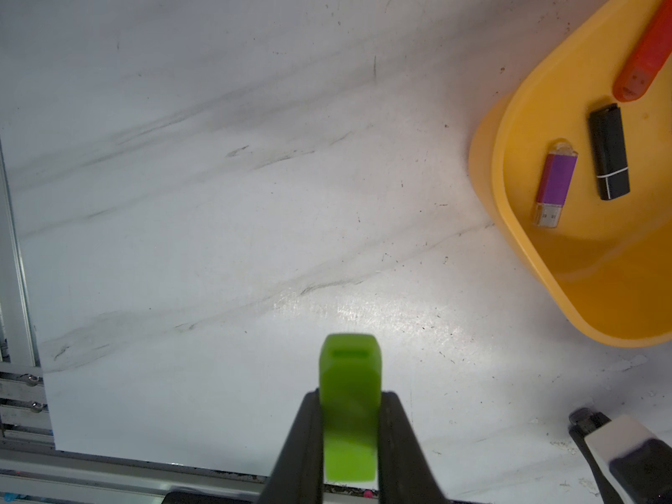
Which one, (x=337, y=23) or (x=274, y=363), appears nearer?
(x=337, y=23)

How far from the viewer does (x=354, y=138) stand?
19.3 centimetres

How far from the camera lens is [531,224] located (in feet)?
0.64

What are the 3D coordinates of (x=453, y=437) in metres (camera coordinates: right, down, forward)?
(0.110, 0.161, 0.256)

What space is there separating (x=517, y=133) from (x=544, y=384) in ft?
0.66

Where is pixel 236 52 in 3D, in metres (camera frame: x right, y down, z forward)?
(-0.063, -0.120, 0.185)

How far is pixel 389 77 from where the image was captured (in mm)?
181

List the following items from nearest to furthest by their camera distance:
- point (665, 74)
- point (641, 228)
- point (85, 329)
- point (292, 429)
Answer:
point (292, 429)
point (665, 74)
point (641, 228)
point (85, 329)

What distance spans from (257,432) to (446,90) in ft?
1.01

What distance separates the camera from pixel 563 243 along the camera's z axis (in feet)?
0.64

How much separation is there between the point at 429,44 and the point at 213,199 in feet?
0.58

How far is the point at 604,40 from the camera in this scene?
16.1cm

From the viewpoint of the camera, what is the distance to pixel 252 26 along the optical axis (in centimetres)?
18.1

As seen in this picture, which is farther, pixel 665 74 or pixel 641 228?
pixel 641 228

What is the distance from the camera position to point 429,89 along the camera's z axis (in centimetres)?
18.1

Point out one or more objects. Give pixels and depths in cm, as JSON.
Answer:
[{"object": "orange drive", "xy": [652, 47], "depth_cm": 15.4}, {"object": "black drive", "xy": [609, 153], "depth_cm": 17.1}, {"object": "green flash drive", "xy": [348, 366], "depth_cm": 8.1}, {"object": "purple drive", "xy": [556, 182], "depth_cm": 17.9}]

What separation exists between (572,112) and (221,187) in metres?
0.24

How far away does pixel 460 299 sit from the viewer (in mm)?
219
